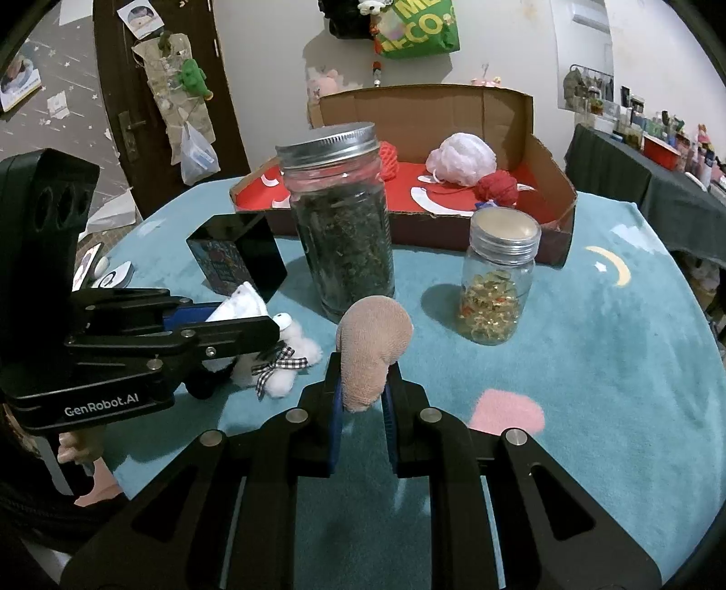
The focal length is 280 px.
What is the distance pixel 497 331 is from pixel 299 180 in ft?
0.470

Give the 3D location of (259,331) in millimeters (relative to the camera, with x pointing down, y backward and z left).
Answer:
(21, -131, 50)

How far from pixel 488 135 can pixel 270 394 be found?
0.444m

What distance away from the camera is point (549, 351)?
0.152 m

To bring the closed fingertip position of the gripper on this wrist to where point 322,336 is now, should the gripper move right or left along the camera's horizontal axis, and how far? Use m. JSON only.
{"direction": "left", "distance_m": 0.028}

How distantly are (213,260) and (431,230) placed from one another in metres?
0.185

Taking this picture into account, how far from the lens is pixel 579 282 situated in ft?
0.625

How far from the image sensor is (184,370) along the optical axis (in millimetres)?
92

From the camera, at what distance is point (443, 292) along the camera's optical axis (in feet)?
0.682

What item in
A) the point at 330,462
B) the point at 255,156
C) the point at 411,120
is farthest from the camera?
the point at 255,156

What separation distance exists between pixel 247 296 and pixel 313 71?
4.724ft

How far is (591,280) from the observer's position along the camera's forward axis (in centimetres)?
18.9

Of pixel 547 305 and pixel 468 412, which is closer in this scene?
pixel 468 412

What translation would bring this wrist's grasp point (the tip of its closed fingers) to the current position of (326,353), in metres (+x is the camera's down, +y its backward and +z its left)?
(0.005, -0.052, 0.023)

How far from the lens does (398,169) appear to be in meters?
0.388

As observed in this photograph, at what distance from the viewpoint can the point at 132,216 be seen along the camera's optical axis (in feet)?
2.909

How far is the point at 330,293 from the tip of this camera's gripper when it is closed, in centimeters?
6.5

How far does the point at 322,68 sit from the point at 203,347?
145.3 centimetres

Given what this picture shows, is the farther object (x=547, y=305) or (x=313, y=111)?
(x=313, y=111)

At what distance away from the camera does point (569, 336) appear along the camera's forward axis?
6.13 inches

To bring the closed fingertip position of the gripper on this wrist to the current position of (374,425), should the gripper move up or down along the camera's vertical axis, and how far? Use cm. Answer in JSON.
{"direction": "down", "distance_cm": 3.7}

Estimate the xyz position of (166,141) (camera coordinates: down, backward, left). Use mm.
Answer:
(-729, -988, 956)

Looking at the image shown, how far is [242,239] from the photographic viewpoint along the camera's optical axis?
191 mm

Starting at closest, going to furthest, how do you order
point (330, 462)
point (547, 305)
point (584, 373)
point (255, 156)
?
point (330, 462), point (584, 373), point (547, 305), point (255, 156)

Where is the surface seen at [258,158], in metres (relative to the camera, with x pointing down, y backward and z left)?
(-0.826, -1.545, 0.640)

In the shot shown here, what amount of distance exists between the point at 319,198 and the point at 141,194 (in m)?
1.338

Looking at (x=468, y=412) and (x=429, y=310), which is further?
(x=429, y=310)
